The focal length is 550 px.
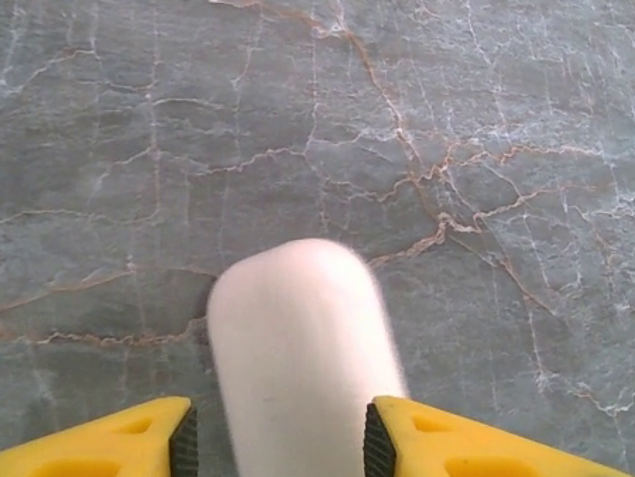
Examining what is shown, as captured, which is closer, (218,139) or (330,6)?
(218,139)

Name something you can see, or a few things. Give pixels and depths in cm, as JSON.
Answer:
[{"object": "white pebble-shaped charging case", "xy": [297, 374], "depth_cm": 12.2}]

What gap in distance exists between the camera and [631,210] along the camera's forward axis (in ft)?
0.63

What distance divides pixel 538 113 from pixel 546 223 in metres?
0.04

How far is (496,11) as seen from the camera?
0.614ft

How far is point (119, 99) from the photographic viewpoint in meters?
0.14

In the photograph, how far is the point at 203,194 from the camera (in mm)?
141

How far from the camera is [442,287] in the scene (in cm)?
16.0

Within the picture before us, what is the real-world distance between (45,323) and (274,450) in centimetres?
5.9

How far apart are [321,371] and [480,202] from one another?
0.08 metres

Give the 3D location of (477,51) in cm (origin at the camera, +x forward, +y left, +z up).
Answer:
(18.1, -5.2, 6.1)

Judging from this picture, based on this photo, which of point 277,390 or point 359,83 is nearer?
point 277,390

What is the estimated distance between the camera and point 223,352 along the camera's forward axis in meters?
0.13

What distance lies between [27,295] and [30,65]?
2.25 inches

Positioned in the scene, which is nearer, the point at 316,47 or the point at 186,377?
the point at 186,377

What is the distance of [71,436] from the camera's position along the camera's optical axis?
0.07 m

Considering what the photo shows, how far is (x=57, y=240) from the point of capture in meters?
0.13

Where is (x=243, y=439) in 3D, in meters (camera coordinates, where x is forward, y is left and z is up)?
(0.129, 0.017, -0.047)
